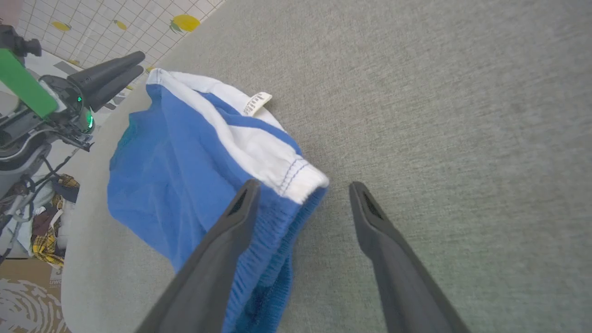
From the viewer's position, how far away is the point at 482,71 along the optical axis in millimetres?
107

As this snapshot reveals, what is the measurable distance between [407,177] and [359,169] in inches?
0.99

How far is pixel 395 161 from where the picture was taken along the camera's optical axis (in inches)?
4.72

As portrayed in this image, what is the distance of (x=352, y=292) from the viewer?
12.0cm

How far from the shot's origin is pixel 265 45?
209 mm

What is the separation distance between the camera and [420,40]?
0.127 metres

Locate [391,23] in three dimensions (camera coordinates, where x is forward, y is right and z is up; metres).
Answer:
(0.141, 0.059, 0.088)

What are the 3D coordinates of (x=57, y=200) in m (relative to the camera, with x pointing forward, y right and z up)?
(1.150, -1.259, -0.190)

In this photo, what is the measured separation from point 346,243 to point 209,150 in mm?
119

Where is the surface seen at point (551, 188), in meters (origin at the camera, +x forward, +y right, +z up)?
(0.085, 0.101, -0.009)

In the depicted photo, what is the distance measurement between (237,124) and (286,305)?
0.125 meters

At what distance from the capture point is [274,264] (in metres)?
0.122

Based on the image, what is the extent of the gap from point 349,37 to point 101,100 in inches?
11.79

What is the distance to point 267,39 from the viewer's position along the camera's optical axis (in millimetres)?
211

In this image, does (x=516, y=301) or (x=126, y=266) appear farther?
(x=126, y=266)

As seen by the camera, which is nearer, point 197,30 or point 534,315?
point 534,315

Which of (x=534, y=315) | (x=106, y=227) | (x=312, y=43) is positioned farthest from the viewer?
(x=106, y=227)

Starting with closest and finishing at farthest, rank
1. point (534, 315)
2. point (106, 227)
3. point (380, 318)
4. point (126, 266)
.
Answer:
1. point (534, 315)
2. point (380, 318)
3. point (126, 266)
4. point (106, 227)

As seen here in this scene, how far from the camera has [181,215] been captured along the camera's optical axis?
0.189 m

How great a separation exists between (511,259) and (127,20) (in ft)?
3.806

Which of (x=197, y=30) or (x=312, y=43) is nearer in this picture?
(x=312, y=43)

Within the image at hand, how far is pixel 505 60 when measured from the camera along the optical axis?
4.03 inches

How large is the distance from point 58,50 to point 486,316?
4.737 ft
